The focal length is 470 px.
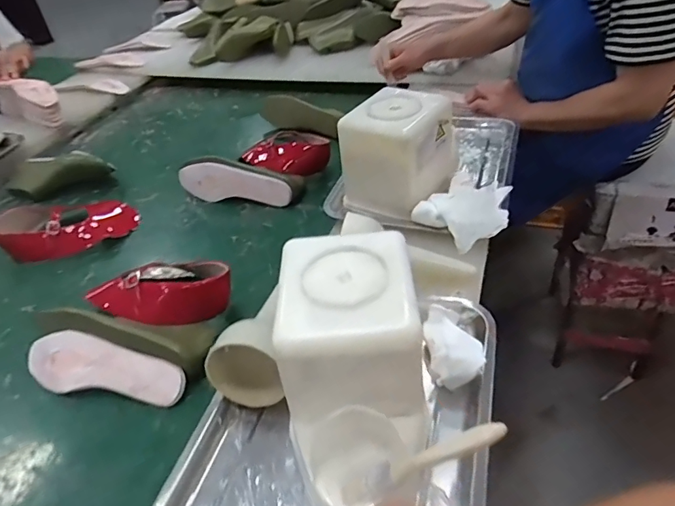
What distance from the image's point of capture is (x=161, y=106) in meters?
1.421

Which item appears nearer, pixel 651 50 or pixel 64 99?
pixel 651 50

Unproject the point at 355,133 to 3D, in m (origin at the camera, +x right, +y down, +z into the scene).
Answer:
(0.028, -0.184, 0.727)

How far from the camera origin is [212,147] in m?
1.186

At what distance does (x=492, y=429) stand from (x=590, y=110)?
783mm

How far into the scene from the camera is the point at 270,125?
3.989 ft

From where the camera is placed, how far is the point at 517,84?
1067mm

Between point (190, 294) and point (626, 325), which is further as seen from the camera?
point (626, 325)

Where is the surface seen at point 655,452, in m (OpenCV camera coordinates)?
(0.897, 0.562, 1.340)

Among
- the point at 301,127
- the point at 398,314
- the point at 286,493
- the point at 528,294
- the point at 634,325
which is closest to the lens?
the point at 398,314

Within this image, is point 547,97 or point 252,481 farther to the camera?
point 547,97

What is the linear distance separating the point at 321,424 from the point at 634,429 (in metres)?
1.334

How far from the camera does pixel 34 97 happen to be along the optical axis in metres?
1.219

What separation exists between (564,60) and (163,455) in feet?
3.052

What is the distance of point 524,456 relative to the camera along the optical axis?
140.6cm

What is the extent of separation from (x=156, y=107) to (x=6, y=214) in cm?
64.7

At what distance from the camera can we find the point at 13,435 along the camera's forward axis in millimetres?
596

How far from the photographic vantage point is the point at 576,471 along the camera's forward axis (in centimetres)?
136.6

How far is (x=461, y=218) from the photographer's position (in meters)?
0.693

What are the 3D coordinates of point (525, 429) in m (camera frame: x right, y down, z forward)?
(0.562, 0.528, 1.417)

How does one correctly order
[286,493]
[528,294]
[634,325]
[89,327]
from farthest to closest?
[528,294] > [634,325] > [89,327] > [286,493]

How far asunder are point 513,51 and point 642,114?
544 mm

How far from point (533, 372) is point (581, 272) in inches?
16.25
